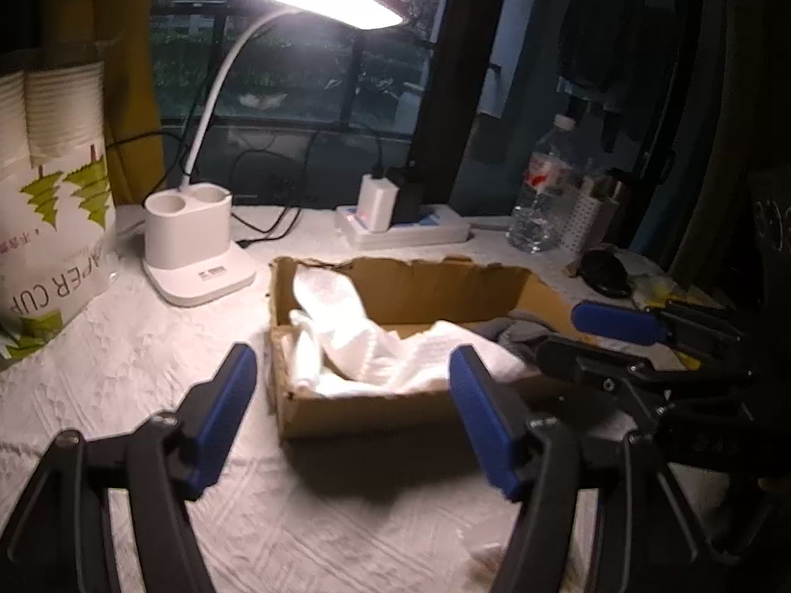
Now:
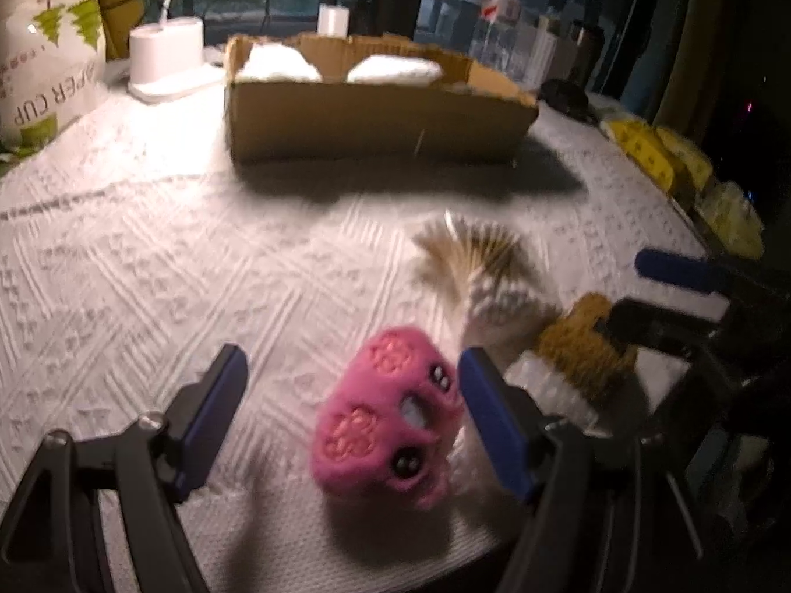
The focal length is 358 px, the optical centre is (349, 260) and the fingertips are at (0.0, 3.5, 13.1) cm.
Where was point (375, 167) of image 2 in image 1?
[431, 444]
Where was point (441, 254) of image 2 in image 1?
[492, 564]
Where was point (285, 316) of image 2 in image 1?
out of view
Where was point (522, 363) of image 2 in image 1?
out of view
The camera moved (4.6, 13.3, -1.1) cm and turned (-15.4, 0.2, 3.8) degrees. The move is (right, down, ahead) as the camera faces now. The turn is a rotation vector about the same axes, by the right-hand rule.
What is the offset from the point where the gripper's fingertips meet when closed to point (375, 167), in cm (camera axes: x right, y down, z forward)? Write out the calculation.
Match in image 1: (431, 444)
Lens distortion: too large to triangulate
Depth by eye ≈ 26.5 cm
Right of the camera ≈ 1.9 cm
Down from the camera ≈ -7.1 cm
Offset = (right, down, depth) − fingertips = (1.9, -7.1, 26.5) − (0.0, 3.5, 13.1) = (1.9, -10.6, 13.4) cm
If I closed now, would that point be between the fingertips? no
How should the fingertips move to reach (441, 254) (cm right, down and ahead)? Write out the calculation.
Match in image 1: (492, 564)
Lens distortion: too large to triangulate
Depth by eye ≈ 18.4 cm
Right of the camera = (x − centre x) × depth / focal length = (441 − 349) × 18.4 / 358 = 4.7 cm
Down from the camera = (y − centre y) × depth / focal length = (254 − 260) × 18.4 / 358 = -0.3 cm
Offset = (right, down, depth) − fingertips = (4.7, -0.3, 18.4) − (0.0, 3.5, 13.1) = (4.7, -3.8, 5.3) cm
If I closed now, would that point be between the fingertips? no
